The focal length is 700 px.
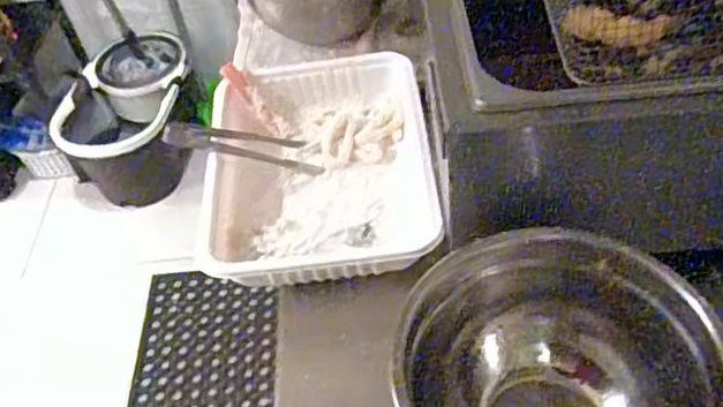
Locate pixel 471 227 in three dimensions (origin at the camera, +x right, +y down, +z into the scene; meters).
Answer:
(0.074, 0.016, 0.471)

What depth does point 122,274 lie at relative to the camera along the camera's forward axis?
74.95 inches

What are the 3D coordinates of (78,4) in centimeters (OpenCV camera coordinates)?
(-72.8, -51.5, 183.8)

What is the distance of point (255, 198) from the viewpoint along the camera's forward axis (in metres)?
0.642

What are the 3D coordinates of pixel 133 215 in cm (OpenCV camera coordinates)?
(-59.2, 3.0, 184.8)

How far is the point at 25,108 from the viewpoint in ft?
5.662

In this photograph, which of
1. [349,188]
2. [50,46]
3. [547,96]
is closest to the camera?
[547,96]

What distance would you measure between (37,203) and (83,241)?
15.1 centimetres

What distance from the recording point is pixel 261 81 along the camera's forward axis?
0.712 m

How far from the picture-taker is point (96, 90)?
5.816ft

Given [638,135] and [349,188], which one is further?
[349,188]

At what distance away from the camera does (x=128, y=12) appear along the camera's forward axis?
1905 millimetres

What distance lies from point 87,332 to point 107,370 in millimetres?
119

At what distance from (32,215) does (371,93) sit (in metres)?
1.463

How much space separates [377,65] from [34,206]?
1468 mm

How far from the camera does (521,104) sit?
0.448m

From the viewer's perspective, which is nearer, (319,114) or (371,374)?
(371,374)

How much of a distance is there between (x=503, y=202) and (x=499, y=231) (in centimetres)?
2.0

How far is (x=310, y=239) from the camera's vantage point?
587mm

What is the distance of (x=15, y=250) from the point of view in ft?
6.299

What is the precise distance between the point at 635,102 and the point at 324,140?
31.1 cm

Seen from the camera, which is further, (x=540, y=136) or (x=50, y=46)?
(x=50, y=46)

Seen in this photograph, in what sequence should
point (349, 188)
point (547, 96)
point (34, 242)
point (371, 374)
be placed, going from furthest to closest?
point (34, 242)
point (349, 188)
point (371, 374)
point (547, 96)
